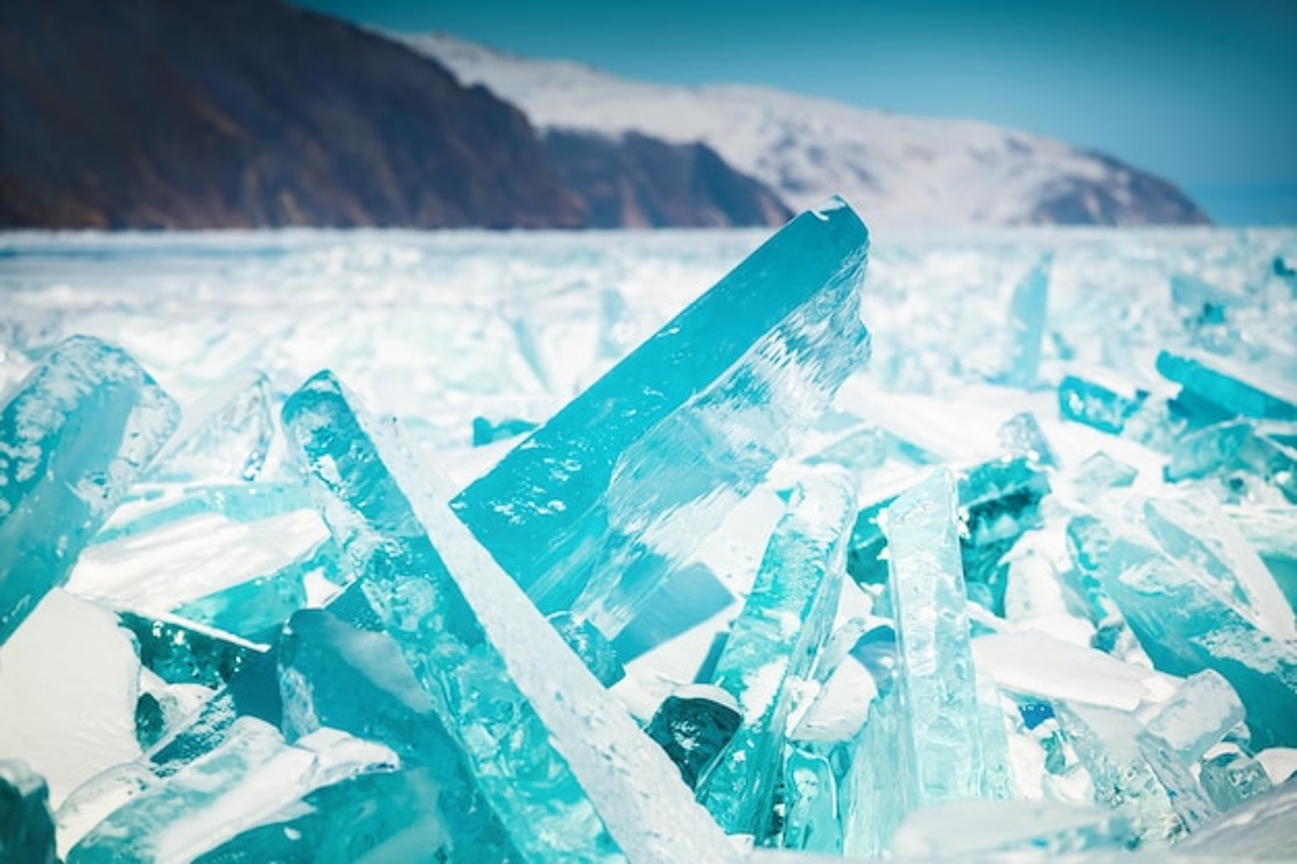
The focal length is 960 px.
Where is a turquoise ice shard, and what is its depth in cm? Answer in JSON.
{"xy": [676, 427], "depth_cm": 177.0}
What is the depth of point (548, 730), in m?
1.72
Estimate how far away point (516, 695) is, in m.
1.72
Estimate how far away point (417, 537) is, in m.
1.73
